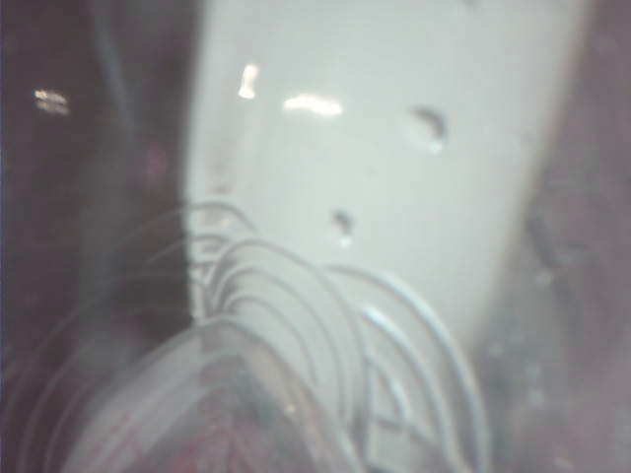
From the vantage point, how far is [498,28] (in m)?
0.169

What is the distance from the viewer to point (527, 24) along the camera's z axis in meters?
0.157

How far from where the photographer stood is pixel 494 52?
0.563 feet

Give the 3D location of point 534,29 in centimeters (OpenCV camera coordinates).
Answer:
(7.3, -7.2, 15.5)

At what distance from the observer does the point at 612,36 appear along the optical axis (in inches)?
5.20

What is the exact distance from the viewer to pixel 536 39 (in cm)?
15.5

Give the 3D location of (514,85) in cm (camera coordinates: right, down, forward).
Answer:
(7.0, -5.6, 16.6)

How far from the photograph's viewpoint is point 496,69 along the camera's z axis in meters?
0.172

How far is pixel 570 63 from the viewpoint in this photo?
145mm

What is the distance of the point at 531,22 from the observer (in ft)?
0.511

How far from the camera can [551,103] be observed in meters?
0.153

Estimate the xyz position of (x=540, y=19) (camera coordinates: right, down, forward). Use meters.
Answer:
(0.073, -0.074, 0.152)
